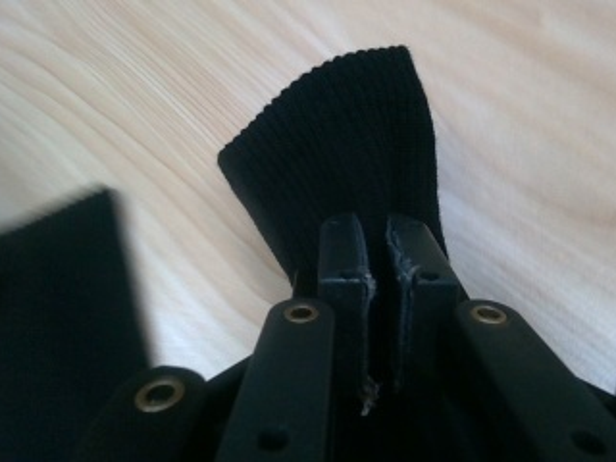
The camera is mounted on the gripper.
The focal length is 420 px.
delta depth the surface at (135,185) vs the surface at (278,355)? 11.2 centimetres
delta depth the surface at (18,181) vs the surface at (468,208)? 3.3 centimetres
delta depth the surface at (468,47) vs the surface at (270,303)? 2.8 centimetres
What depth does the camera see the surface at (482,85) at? 16.9 centimetres
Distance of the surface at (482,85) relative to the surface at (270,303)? 12.2 centimetres
